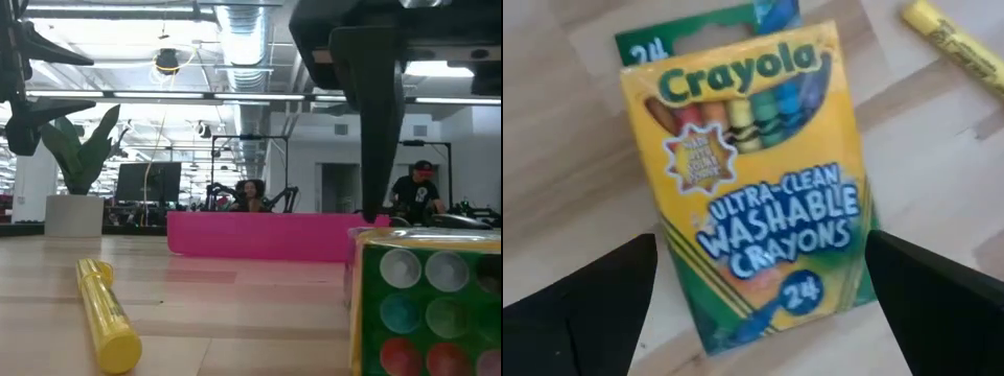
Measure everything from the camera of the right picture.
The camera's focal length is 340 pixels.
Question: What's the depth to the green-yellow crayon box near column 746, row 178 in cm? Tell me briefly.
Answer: 10.1 cm from the camera.

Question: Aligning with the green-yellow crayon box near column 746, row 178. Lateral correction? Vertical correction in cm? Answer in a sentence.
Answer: Jog 0.3 cm left and 2.3 cm up.

